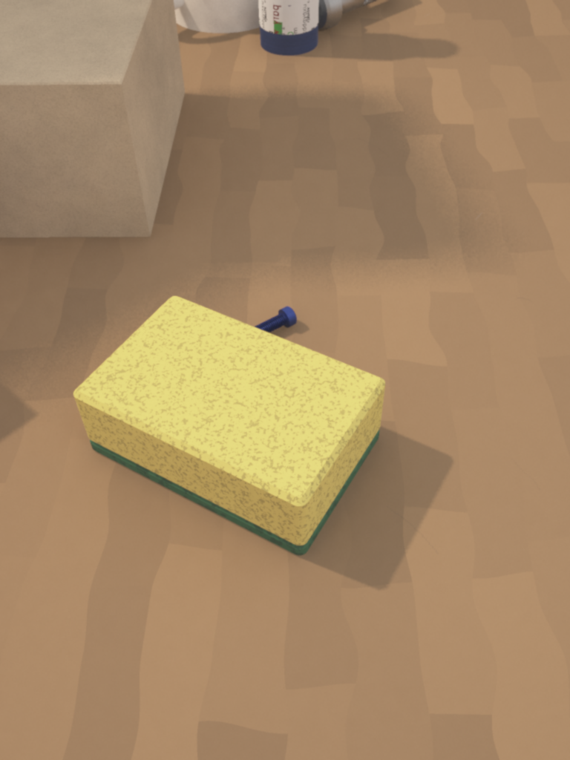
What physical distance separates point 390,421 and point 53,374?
149mm

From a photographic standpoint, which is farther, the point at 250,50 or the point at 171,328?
the point at 250,50

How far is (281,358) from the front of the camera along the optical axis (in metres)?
0.282

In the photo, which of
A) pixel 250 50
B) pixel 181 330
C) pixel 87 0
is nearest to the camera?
pixel 181 330

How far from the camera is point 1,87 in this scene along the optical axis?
332 millimetres

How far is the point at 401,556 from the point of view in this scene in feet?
0.864

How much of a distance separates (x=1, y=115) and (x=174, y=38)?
0.159m

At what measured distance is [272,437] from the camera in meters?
0.256

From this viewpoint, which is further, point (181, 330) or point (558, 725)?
point (181, 330)

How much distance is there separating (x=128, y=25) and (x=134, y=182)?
0.261ft

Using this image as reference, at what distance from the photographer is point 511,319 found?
1.131 ft

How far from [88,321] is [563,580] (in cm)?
23.2

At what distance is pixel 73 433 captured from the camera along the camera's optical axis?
0.998 ft

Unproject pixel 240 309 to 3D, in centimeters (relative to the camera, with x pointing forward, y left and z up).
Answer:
(35.3, 2.1, 3.3)

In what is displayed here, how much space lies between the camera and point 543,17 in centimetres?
57.2

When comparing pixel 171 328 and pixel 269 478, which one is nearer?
pixel 269 478

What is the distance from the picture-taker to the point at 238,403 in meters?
0.267

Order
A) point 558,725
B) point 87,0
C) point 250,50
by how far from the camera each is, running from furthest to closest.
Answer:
point 250,50, point 87,0, point 558,725

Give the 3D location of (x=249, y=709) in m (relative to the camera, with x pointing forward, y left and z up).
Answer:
(0.229, 0.011, -0.102)

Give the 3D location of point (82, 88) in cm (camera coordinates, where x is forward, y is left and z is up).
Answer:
(33.1, 9.1, 13.1)

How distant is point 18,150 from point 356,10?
1.148 feet

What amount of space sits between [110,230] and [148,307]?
0.061m

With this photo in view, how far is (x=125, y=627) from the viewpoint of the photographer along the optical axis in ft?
0.812
